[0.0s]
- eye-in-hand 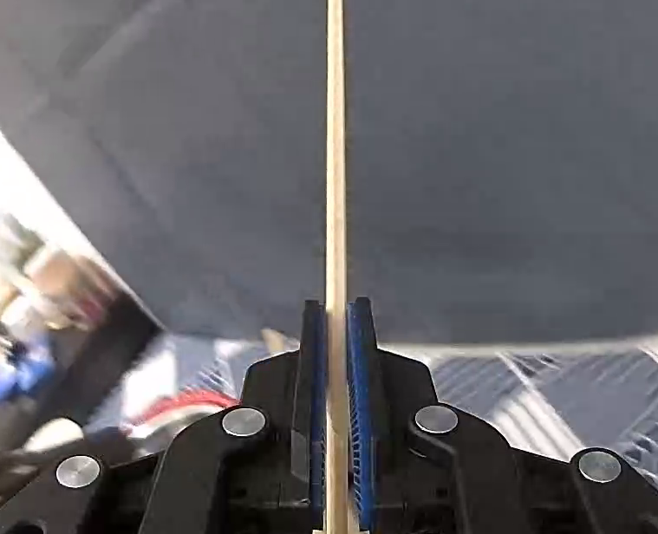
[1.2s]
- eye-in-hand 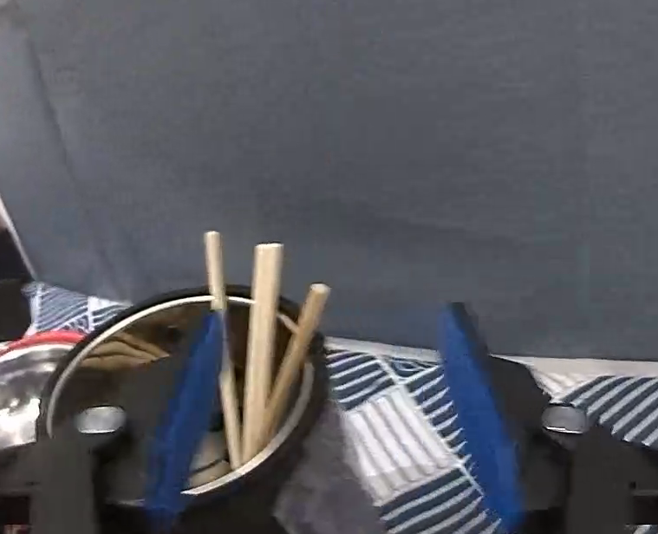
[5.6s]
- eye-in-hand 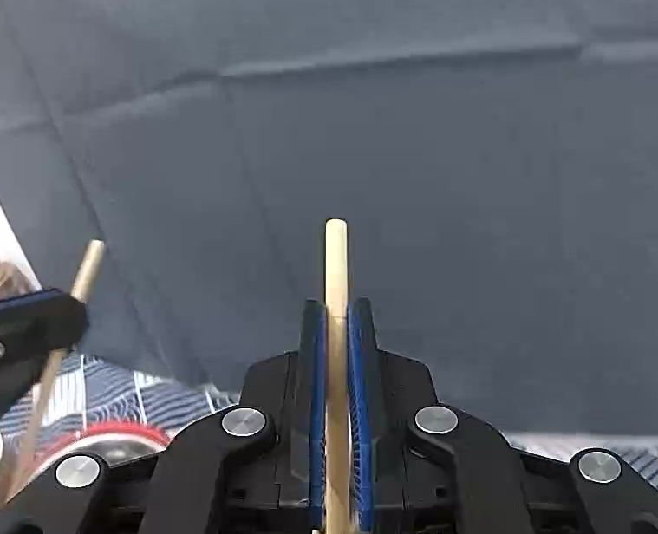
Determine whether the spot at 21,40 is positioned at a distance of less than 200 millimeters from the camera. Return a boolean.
false

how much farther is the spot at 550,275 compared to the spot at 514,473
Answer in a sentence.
The gap is 230 millimeters.

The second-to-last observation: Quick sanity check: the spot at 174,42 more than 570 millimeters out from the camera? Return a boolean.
false

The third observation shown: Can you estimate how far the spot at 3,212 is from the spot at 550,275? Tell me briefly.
Around 560 millimeters.

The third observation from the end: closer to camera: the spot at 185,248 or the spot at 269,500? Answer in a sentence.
That's the spot at 269,500.

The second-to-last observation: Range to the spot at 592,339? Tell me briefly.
311 millimeters or so.

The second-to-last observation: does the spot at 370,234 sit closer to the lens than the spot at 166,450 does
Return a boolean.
false

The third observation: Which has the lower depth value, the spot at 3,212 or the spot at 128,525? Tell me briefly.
Going with the spot at 128,525.

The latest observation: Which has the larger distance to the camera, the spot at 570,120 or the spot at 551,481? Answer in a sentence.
That would be the spot at 570,120.

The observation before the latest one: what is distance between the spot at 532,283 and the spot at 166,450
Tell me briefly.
Estimated: 269 millimeters.

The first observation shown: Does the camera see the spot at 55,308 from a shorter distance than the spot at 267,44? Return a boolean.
false

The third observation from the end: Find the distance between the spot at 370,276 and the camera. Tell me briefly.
Roughly 366 millimeters from the viewpoint.

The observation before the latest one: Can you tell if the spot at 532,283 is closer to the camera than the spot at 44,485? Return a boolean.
false

